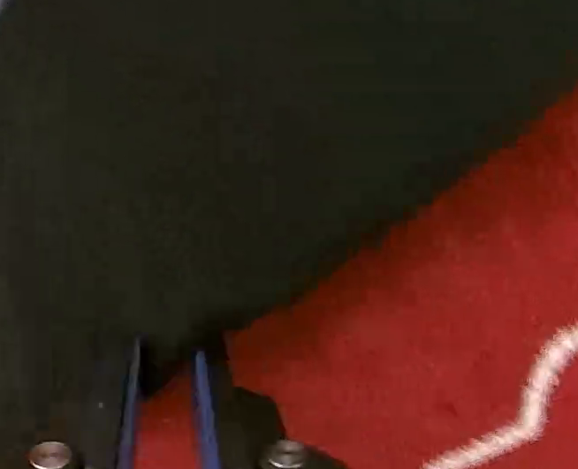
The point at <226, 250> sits 130 millimeters from the camera.
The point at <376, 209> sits 121 millimeters from the camera.
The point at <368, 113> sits 121 millimeters from the camera.
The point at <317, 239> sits 124 millimeters from the camera.
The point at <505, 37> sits 112 millimeters from the camera.
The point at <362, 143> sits 121 millimeters from the camera.
